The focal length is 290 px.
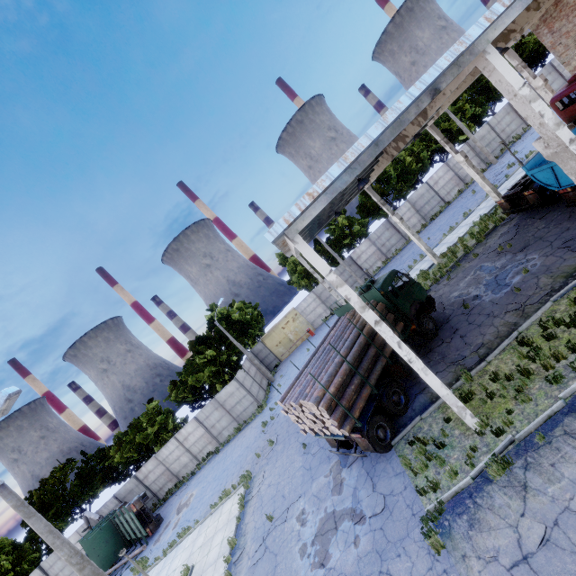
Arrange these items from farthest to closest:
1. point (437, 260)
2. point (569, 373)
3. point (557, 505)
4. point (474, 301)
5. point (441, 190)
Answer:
point (441, 190) → point (437, 260) → point (474, 301) → point (569, 373) → point (557, 505)

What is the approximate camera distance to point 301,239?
8.08 meters

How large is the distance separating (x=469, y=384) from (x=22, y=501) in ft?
46.9

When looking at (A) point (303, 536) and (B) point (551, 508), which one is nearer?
(B) point (551, 508)

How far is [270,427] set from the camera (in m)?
21.3

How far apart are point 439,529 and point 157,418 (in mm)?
28903

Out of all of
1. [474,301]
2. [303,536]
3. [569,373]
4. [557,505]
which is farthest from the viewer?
[474,301]

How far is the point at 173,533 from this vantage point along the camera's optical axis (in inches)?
776

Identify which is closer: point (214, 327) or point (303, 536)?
point (303, 536)

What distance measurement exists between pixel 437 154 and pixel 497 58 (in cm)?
3647

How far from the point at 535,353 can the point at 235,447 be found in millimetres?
22238

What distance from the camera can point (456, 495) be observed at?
7434 mm

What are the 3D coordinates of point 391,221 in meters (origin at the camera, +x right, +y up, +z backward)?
(12.00, 7.70, -33.53)

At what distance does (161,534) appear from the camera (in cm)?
2127

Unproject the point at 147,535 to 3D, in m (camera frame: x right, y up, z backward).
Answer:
(-10.87, -19.06, -22.22)

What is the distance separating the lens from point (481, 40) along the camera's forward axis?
732 centimetres

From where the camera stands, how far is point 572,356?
313 inches

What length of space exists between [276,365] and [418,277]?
2071cm

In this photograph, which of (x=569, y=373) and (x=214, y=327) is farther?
(x=214, y=327)

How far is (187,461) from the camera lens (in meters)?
27.7

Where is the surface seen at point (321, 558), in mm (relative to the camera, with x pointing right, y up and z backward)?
(1062, -8510, -9062)

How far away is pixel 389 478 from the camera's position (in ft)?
31.1

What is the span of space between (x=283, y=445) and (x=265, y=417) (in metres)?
6.87
